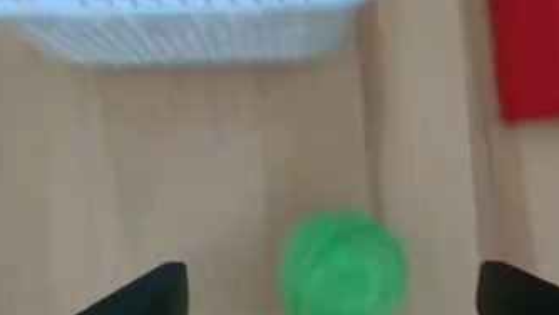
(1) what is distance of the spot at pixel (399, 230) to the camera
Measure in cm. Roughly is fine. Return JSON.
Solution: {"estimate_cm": 23}
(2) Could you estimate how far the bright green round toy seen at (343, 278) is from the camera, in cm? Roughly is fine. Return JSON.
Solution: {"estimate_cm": 20}
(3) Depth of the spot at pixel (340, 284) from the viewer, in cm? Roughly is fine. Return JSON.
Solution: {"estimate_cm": 20}
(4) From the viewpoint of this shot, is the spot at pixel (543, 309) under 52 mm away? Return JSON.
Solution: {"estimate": false}
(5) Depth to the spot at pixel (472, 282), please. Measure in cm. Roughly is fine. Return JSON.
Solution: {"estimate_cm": 23}
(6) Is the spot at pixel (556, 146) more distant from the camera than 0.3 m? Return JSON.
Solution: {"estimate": false}
